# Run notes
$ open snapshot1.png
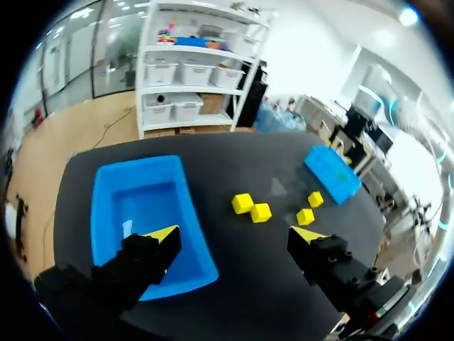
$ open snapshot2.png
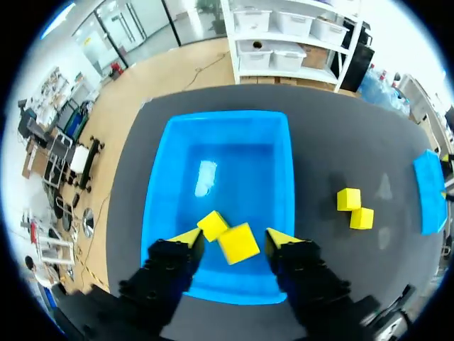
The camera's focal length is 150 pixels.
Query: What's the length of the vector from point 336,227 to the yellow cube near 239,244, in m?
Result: Roughly 0.17 meters
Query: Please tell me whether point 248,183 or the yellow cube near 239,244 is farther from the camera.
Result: Point 248,183
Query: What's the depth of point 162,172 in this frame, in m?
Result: Roughly 0.19 meters
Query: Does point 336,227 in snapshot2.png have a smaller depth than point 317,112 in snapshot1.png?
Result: Yes
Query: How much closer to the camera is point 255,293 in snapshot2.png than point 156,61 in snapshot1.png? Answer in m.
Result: 0.83 meters
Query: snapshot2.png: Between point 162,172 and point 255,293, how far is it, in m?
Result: Roughly 0.19 meters
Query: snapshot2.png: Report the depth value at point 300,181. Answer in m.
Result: Roughly 0.22 meters
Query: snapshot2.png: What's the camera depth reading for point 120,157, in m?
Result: Roughly 0.29 meters
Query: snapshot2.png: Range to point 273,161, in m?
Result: Roughly 0.23 meters
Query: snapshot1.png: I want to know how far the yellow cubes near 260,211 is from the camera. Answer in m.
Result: Roughly 0.30 meters
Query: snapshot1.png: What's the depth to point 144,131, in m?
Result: Roughly 1.35 meters
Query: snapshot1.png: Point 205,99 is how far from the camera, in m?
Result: Roughly 1.48 meters
